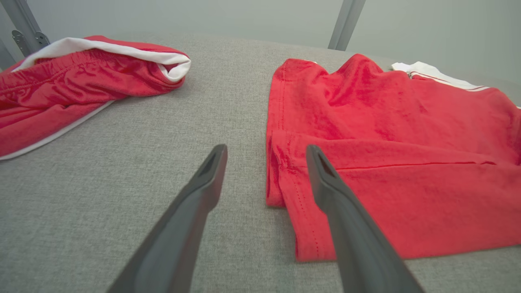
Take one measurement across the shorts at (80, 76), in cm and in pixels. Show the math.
Actual size ≈ 7.4 cm
Edges: (65, 38), (96, 113)
Size in pixels = sqrt((96 - 65)^2 + (113 - 38)^2) = 81 px
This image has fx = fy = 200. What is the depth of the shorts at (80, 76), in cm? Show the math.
Distance from the camera = focal length * actual size / size in pixels = 200 * 7.4 / 81 = 18.3 cm
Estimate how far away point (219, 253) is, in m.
0.127
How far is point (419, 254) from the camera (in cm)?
13.9
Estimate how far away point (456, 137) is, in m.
0.222
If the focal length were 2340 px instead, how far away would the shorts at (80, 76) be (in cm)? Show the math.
Distance from the camera = focal length * actual size / size in pixels = 2340 * 7.4 / 81 = 213.8 cm
